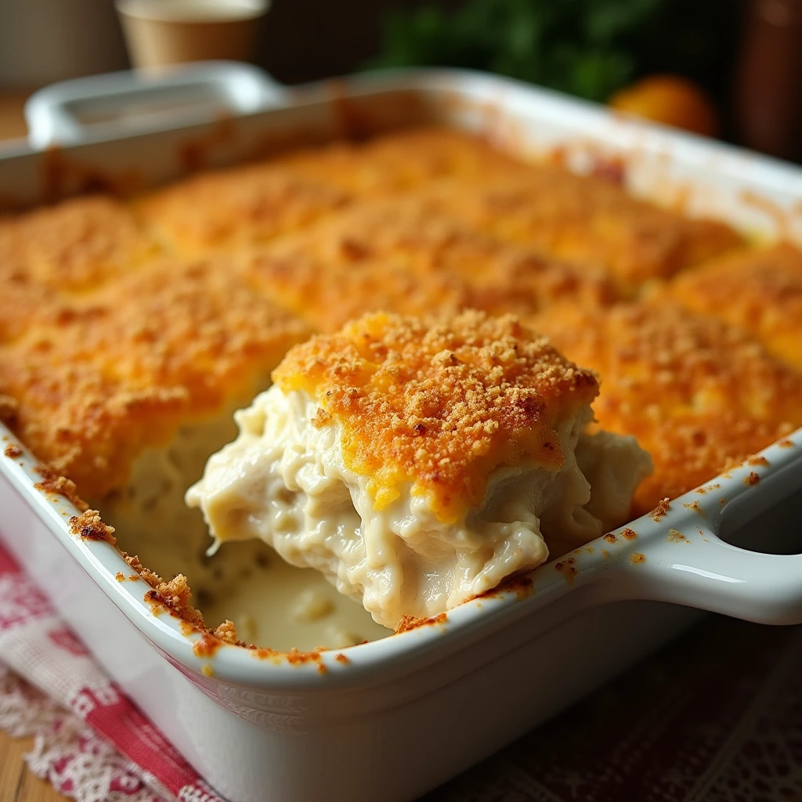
what is distance of the orange fruit in background to the camera
1. 135.2 centimeters 2. 93.7 centimeters
2
What length does the orange fruit in background have?
1. 12.2 centimeters 2. 6.6 centimeters
2
